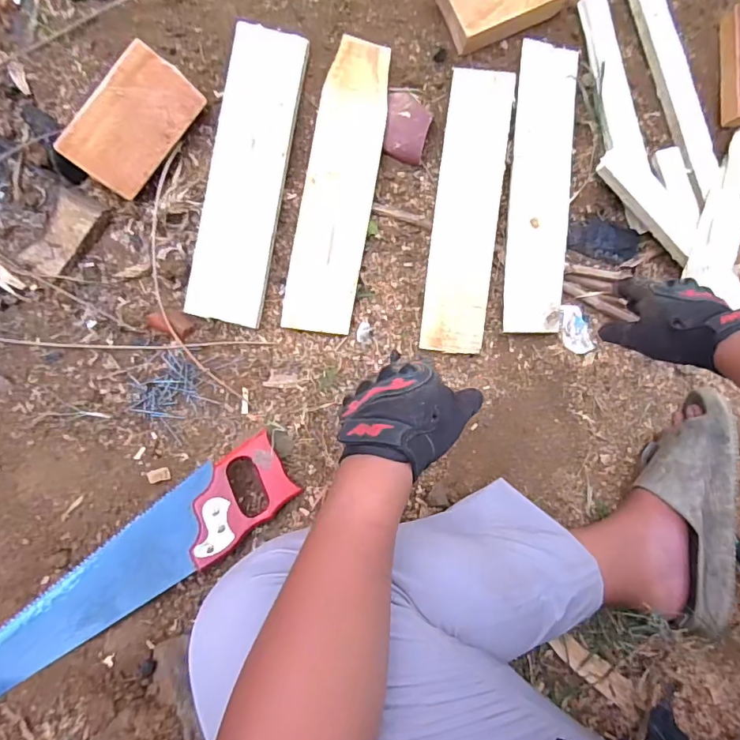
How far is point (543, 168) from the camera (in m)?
0.679
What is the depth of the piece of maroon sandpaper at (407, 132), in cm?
65.9
